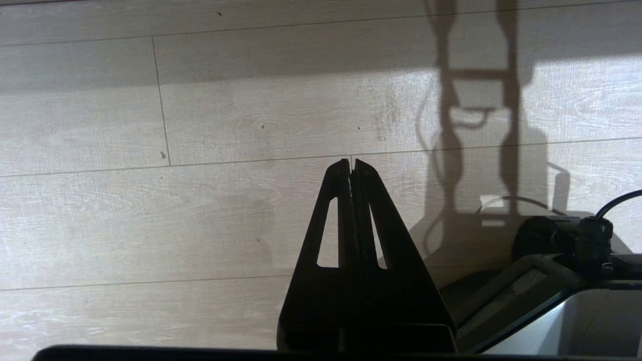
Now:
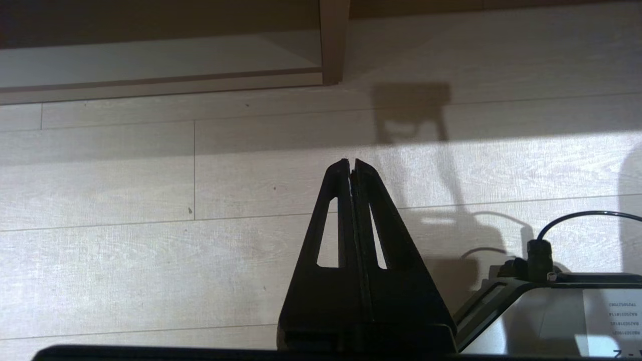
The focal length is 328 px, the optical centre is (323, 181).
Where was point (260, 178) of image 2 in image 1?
[244, 114]
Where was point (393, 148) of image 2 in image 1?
[412, 74]
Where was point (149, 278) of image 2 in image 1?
[128, 230]
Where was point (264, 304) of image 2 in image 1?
[258, 256]
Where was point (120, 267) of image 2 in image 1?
[94, 220]
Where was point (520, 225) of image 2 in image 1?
[557, 171]
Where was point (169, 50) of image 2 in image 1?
out of view
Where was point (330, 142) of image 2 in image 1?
[331, 66]
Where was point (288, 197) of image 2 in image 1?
[279, 137]
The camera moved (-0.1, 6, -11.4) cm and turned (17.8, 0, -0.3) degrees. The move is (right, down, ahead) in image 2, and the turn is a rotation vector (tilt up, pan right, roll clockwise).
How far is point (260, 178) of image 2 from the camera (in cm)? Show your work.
In image 1: (244, 114)
Lens distortion: small
Without the rotation = (244, 114) rotated by (-17.8, 0, 0.3) degrees = (245, 217)
Disparity in y = 217 - 178 = 39 px
Pixels from centre = 217 - 181 = 36 px
Depth = (focal length * move down - pixels from centre * move ahead) / disparity = (328 * 6 - 36 * (-11.4)) / 39 = (1968 - (-410.4)) / 39 = 2378.4 / 39 = 61.0 cm
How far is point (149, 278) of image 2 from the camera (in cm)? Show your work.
In image 1: (128, 230)
Lens distortion: small
Without the rotation = (128, 230) rotated by (-17.8, 0, 0.3) degrees = (107, 342)
Disparity in y = 342 - 278 = 64 px
Pixels from centre = 342 - 181 = 161 px
Depth = (focal length * move down - pixels from centre * move ahead) / disparity = (328 * 6 - 161 * (-11.4)) / 64 = (1968 - (-1835.4)) / 64 = 3803.4 / 64 = 59.4 cm
